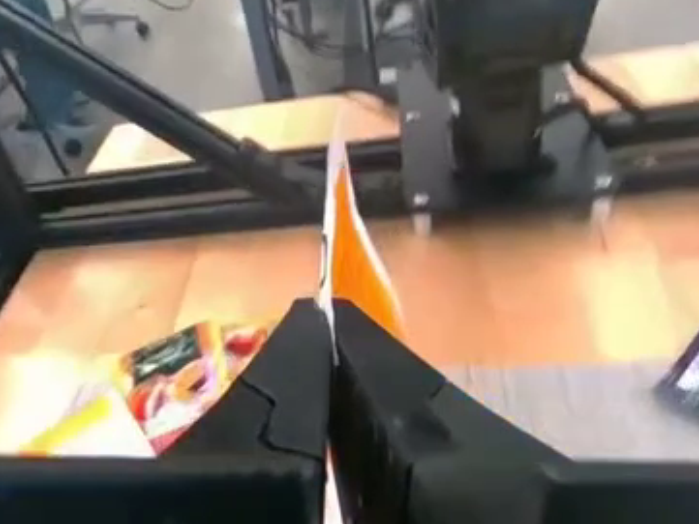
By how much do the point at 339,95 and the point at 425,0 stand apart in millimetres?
218

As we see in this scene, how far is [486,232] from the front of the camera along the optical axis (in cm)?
41.0

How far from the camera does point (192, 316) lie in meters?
0.388

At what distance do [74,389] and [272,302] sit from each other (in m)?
0.127

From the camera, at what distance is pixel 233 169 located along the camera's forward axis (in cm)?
41.4

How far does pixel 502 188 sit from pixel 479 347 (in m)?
0.112

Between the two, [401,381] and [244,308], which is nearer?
[401,381]

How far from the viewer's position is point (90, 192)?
1.572 ft

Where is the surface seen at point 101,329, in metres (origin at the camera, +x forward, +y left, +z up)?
(0.389, 0.158, -0.044)

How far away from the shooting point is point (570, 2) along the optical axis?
33.3 centimetres

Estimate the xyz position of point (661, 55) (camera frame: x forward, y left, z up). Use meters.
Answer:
(0.543, -0.252, 0.170)

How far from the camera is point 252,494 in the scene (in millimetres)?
35

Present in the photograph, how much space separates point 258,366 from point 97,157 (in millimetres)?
535

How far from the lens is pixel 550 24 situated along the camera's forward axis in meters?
0.338

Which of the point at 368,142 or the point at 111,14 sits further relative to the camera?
the point at 111,14

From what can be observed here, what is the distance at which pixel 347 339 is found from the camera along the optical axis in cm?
9.1

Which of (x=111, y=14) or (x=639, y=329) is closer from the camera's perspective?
(x=639, y=329)
